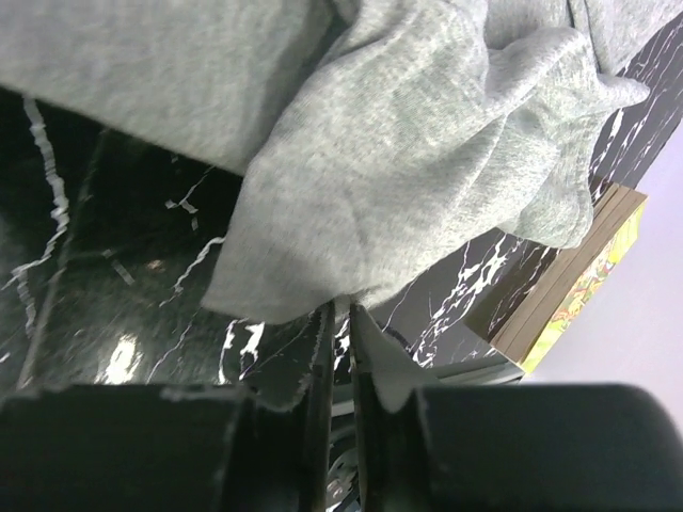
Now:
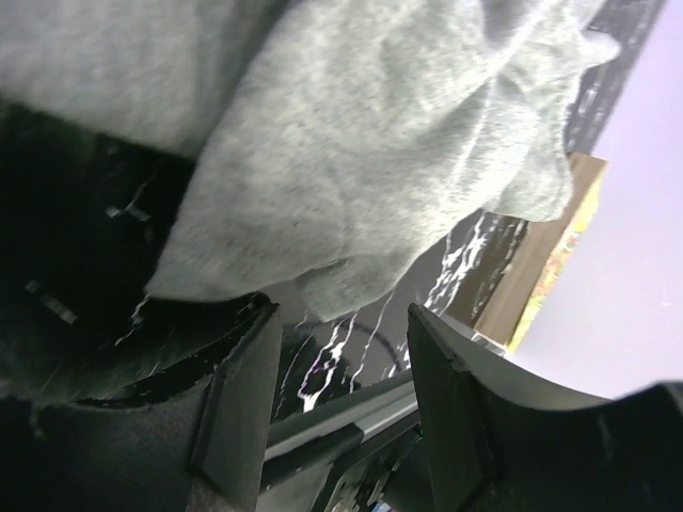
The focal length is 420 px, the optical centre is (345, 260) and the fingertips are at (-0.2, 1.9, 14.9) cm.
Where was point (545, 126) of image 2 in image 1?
[572, 159]
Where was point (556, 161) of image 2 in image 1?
[578, 193]
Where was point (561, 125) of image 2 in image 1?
[588, 159]
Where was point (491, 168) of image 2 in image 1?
[503, 194]
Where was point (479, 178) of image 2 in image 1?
[490, 202]
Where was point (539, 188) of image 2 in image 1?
[558, 216]
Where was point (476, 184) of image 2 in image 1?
[486, 207]
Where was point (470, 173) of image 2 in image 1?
[480, 197]
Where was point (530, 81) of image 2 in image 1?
[557, 117]
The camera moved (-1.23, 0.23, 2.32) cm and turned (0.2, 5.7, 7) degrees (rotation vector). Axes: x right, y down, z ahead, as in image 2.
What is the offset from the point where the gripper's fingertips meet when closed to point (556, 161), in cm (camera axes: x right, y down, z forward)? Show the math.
Match in image 1: (578, 193)
Lens distortion: small
Corrected for the turn = (578, 193) rotated by (-0.2, -5.7, -7) degrees = (517, 173)
Shift in x = 517 - 556 = -39 px
Pixels from centre = 517 - 345 = 172 px
Depth = (focal length * move right - pixels from centre * move ahead) / shift = (420 * (-1.23) - 172 * 2.32) / (-39) = (-516.6 - 399.04) / (-39) = -915.64 / (-39) = 23.5 cm
Right of the camera = (x - centre x) * depth / focal length = (556 - 345) * 23.5 / 420 = 11.8 cm
Down from the camera = (y - centre y) * depth / focal length = (161 - 260) * 23.5 / 420 = -5.5 cm
From the fingertips = (right, down, depth) - fingertips = (11.8, -5.5, 23.5) - (-0.2, 1.9, 14.9) = (12.0, -7.4, 8.6) cm
Between the fingers? no
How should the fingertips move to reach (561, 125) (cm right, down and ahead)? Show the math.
Match in image 1: (588, 159)
Lens distortion: small
Corrected for the turn = (588, 159) rotated by (-0.2, -5.7, -7) degrees = (522, 140)
Shift in x = 522 - 561 = -39 px
Pixels from centre = 522 - 345 = 177 px
Depth = (focal length * move right - pixels from centre * move ahead) / shift = (420 * (-1.23) - 177 * 2.32) / (-39) = (-516.6 - 410.64) / (-39) = -927.24 / (-39) = 23.8 cm
Right of the camera ≈ 12.4 cm
Down from the camera ≈ -7.8 cm
From the fingertips = (right, down, depth) - fingertips = (12.4, -7.8, 23.8) - (-0.2, 1.9, 14.9) = (12.6, -9.7, 8.9) cm
Between the fingers? no
